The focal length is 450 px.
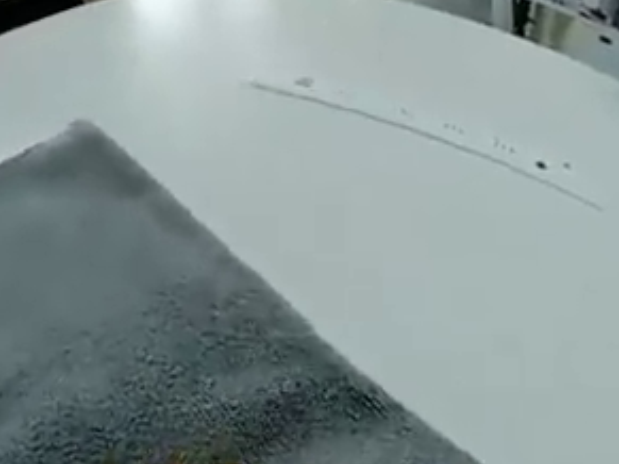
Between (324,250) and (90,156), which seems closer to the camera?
(324,250)

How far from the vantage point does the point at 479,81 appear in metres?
0.449

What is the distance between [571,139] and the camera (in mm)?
375

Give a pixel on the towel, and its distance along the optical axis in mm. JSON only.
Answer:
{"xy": [73, 330], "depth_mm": 142}

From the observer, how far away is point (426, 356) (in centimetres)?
16.4

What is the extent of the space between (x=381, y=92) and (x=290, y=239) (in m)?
0.217

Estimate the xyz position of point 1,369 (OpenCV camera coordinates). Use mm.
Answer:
(-105, 47, 124)

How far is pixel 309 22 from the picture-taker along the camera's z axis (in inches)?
21.69

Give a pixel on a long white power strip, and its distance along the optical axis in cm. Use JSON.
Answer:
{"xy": [428, 122], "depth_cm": 33.3}

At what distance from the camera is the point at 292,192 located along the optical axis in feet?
0.771

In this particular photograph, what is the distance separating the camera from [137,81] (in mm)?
342

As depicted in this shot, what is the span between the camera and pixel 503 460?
132 millimetres

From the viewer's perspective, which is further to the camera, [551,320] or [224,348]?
[551,320]

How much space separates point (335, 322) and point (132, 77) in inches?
11.51

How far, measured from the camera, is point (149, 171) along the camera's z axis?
0.236 m

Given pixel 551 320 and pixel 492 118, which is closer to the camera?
pixel 551 320

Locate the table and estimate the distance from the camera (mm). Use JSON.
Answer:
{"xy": [456, 311], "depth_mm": 184}

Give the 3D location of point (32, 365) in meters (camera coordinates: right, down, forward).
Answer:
(-0.093, 0.045, 0.127)

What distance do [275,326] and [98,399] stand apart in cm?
6.4

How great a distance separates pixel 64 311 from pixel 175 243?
0.056m
